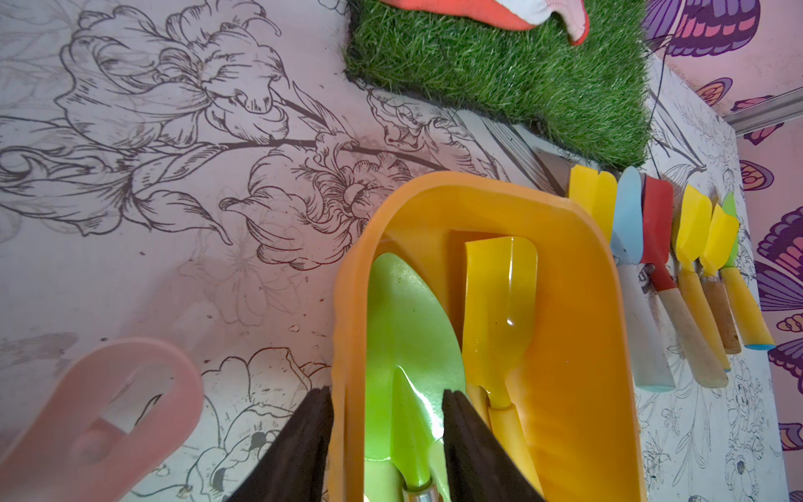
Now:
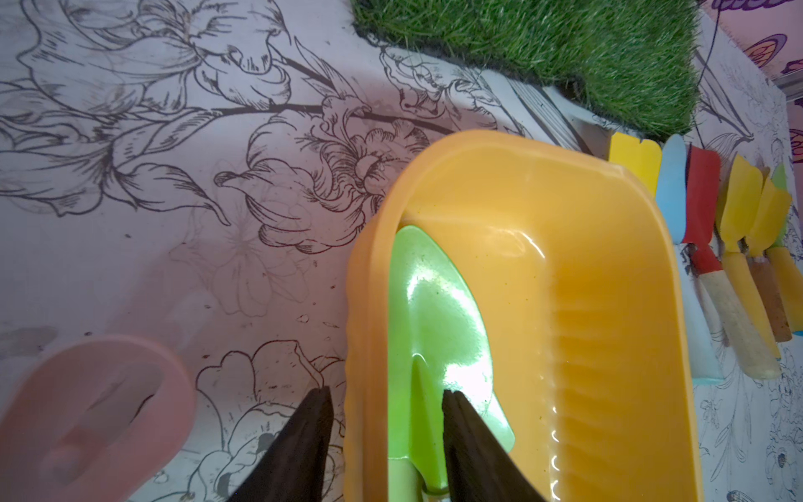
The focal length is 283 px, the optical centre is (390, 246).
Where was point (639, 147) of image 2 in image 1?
[596, 178]
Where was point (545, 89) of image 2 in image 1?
[514, 126]
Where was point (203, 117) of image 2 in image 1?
[211, 151]
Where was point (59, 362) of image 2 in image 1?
[93, 360]
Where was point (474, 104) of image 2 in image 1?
[451, 139]
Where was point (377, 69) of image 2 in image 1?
[364, 109]
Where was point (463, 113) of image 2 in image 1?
[440, 146]
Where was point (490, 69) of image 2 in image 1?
[464, 109]
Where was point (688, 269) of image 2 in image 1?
[647, 287]
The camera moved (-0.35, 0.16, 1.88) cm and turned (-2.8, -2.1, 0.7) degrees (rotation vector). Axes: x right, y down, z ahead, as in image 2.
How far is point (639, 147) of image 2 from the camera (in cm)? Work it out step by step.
Match in image 1: (596, 178)
Lens distortion: small
With the camera's turn undone = (596, 178) rotated by (2.8, 2.1, -0.7) degrees = (614, 158)
Parallax in x = 614 - 639 = -25 px
Pixels from centre = 614 - 390 = 224 px
Depth = (focal length · move right - pixels from centre · move ahead) / parallax = (283 · (-0.35) - 224 · 1.88) / (-25) = (-99.05 - 421.12) / (-25) = -520.17 / (-25) = 20.8 cm
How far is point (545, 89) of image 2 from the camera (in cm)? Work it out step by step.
Match in image 1: (514, 126)
Lens distortion: small, but non-square pixels can throw off triangulation
Depth by eye ≈ 21.0 cm
